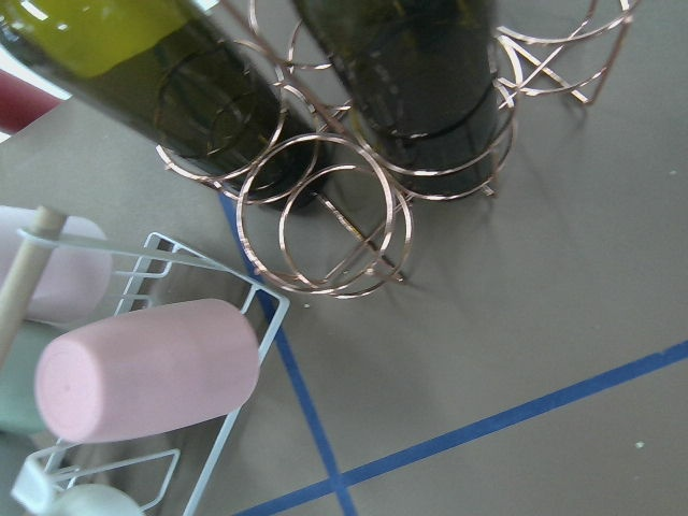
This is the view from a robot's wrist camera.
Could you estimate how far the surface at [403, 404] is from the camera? Around 0.352m
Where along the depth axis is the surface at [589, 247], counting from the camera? Around 0.330m
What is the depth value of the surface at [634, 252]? Around 0.322m
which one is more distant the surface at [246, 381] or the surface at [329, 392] The surface at [329, 392]
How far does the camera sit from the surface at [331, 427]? Around 0.364m
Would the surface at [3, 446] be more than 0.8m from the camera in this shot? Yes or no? No
